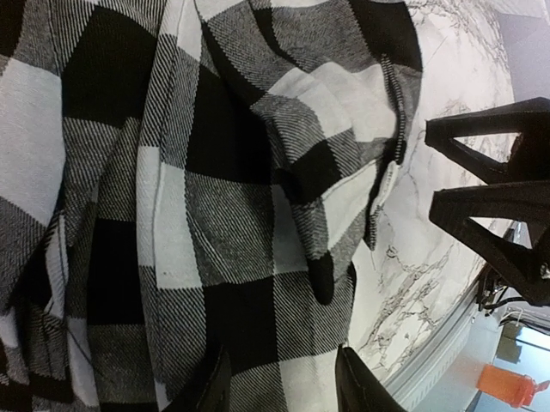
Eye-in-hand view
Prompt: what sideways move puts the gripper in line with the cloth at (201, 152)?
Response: It's 2.7 cm left.

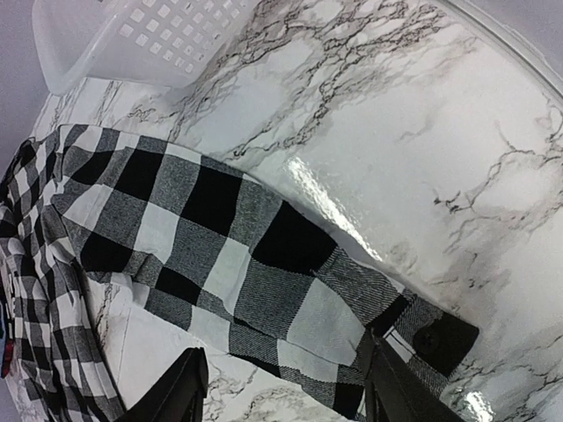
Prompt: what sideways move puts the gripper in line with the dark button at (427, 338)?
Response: It's 7.4 cm right.

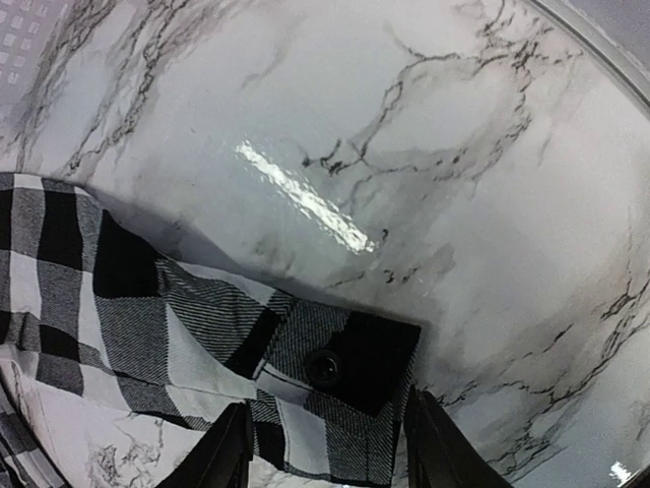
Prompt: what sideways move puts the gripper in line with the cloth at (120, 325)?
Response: It's 8.5 cm left.

